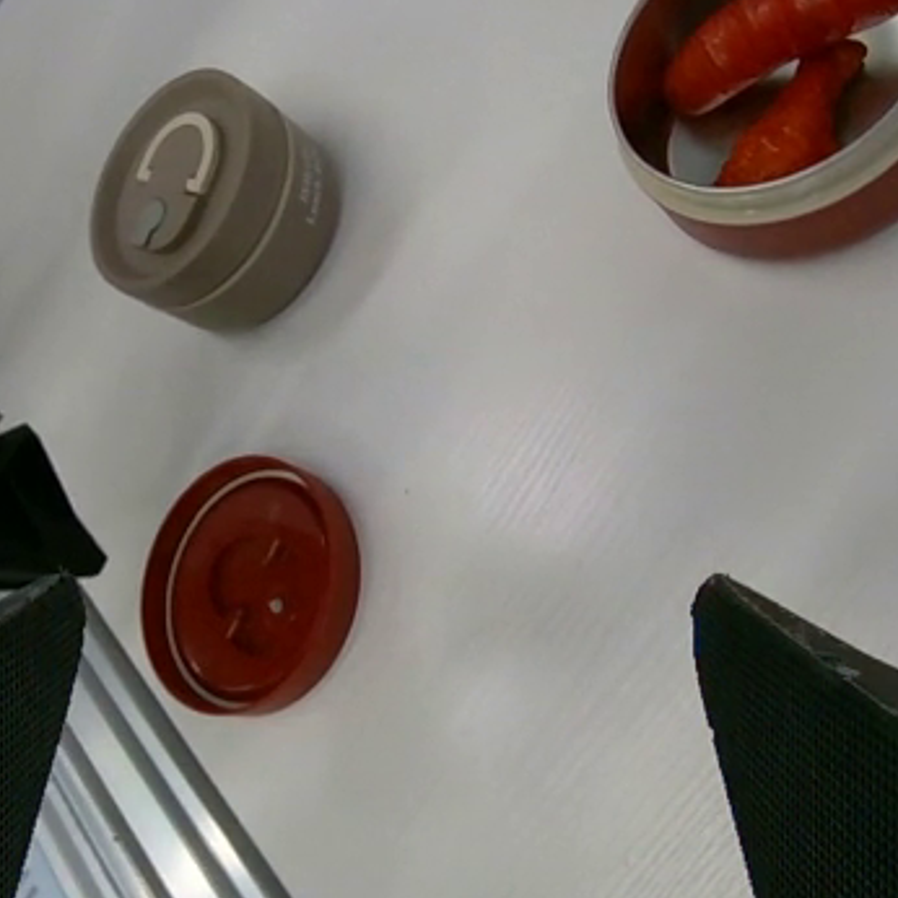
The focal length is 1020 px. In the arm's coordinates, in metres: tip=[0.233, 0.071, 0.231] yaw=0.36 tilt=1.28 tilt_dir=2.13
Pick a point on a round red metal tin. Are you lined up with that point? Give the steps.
Round red metal tin: pixel (808, 219)
Where the gripper would land if it went straight down: (766, 725)
Error right in the image ≈ 0.041 m
Error up in the image ≈ 0.154 m
Image right, in the arm's axes = (cos(yaw), sin(yaw)) = (cos(0.36), sin(0.36)) = (0.936, 0.352)
Image up, in the arm's axes = (-sin(yaw), cos(yaw)) = (-0.352, 0.936)
Move = error right × image right + error up × image up = 0.041 × (0.936, 0.352) + 0.154 × (-0.352, 0.936) = (-0.016, 0.159) m
New position = tip + move = (0.233, 0.071) + (-0.016, 0.159) = (0.217, 0.230) m
Length of the move = √((-0.016)² + 0.159²) = 0.160 m
Lined up (within 0.02 m)? 0.160 ≥ 0.02, so no
